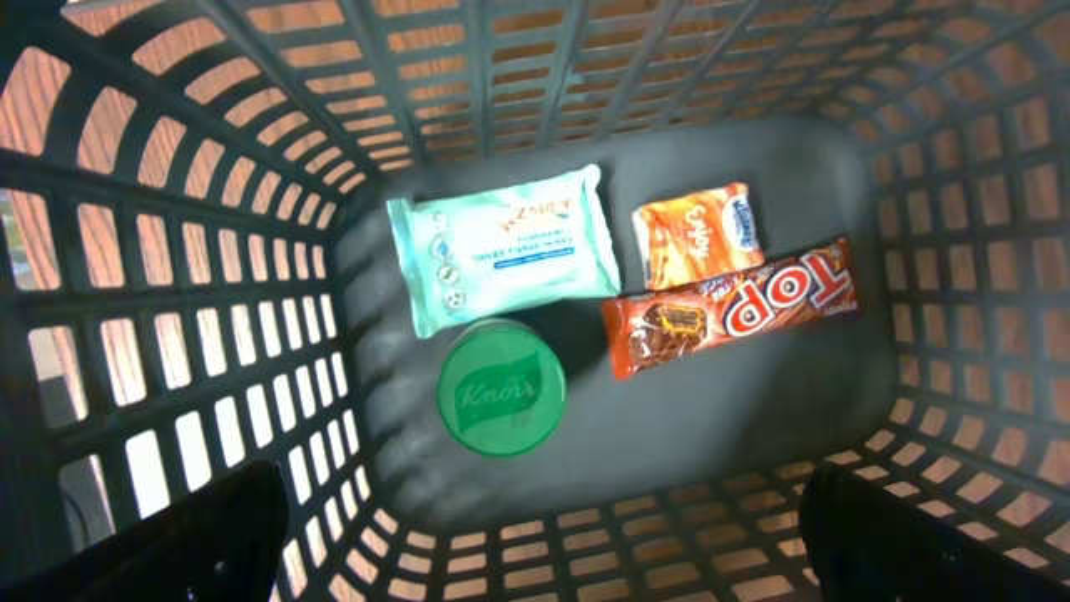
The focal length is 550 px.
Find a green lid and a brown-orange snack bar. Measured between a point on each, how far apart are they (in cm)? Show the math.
Green lid: at (504, 375), depth ≈ 27.1 cm
Brown-orange snack bar: at (689, 318), depth ≈ 34.7 cm
Difference in the image plane ≈ 11.6 cm
Depth difference = 34.7 - 27.1 = 7.6 cm
Straight-line distance = √(difference in the image plane² + depth difference²) = √(11.6² + 7.6²) = 13.9 cm
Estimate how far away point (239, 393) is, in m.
0.220
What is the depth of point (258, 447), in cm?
22.7
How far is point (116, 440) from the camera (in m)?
0.154
